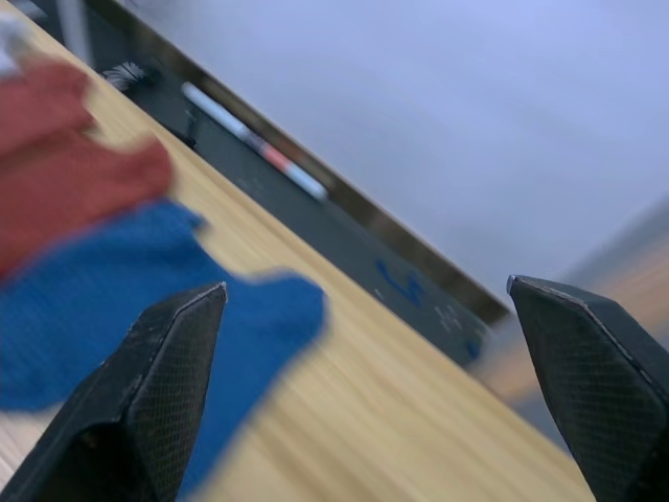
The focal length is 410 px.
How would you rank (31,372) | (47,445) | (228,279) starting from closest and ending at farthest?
(47,445) < (31,372) < (228,279)

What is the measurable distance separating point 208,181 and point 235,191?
0.02 meters

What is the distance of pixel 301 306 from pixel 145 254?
11.1 cm

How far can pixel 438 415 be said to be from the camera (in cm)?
26.8

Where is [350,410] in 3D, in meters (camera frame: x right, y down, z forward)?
(0.010, 0.101, 0.253)

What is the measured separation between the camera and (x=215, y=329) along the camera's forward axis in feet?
0.32

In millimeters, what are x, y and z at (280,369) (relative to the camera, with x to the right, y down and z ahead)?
(-35, 76, 257)

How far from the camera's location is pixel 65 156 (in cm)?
30.1

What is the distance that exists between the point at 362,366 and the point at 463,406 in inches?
2.98

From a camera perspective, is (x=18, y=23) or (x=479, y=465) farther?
(x=18, y=23)

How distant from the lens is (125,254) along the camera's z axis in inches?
10.50

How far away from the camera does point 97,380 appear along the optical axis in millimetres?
61

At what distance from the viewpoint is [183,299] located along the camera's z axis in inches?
3.22

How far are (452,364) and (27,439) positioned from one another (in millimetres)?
255

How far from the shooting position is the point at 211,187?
330mm

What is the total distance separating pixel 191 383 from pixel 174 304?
16 millimetres

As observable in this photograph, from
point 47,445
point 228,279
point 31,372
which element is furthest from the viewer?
point 228,279

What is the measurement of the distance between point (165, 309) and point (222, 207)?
255mm

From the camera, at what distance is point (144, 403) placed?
0.06 metres

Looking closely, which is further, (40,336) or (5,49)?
(5,49)

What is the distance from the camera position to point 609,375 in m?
0.07

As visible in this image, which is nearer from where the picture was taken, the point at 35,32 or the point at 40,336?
the point at 40,336

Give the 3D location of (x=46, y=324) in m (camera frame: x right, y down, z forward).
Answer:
(-0.160, 0.042, 0.222)
